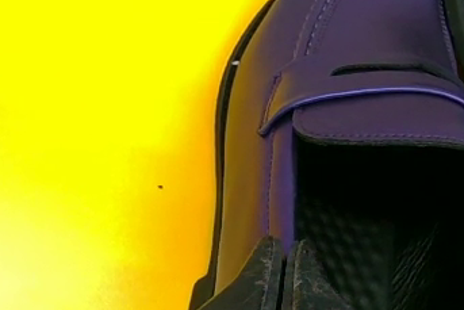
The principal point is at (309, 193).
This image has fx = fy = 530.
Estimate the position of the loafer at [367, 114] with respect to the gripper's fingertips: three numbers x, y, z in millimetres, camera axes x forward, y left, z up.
(24, -25, 42)

